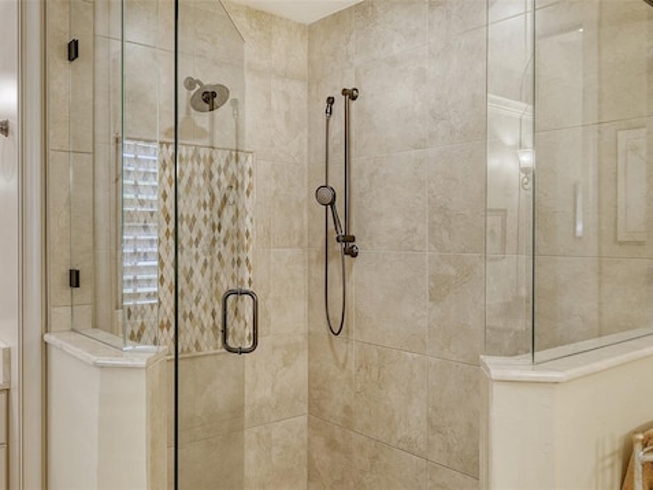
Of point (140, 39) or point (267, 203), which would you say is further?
point (267, 203)

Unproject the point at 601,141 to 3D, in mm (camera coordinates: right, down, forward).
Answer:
(901, -339, 1859)

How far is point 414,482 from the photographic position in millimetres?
2585

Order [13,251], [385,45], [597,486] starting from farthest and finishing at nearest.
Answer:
[385,45] > [13,251] > [597,486]

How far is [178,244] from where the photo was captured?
1.45 metres

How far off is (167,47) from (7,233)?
1.16 m

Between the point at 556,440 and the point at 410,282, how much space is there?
51.3 inches

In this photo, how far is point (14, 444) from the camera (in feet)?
6.71

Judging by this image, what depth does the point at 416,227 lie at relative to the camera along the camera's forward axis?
2.59 meters

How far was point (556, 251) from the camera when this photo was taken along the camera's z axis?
65.3 inches

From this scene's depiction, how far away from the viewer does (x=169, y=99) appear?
1.45 metres

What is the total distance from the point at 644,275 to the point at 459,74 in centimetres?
109

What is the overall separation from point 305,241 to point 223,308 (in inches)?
55.0

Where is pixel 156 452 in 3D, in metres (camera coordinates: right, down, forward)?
(-0.49, 0.60, 1.58)

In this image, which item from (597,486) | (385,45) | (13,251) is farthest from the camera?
(385,45)

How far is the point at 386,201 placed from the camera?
8.92 feet

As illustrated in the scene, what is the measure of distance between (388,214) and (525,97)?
124cm

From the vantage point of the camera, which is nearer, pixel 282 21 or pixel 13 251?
pixel 13 251

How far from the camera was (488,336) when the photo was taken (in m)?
1.59

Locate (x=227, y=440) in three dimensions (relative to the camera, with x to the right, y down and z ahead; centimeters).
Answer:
(-35, 68, 192)

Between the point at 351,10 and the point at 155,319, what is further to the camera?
the point at 351,10

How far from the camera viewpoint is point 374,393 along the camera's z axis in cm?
279

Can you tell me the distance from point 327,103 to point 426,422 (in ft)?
5.52
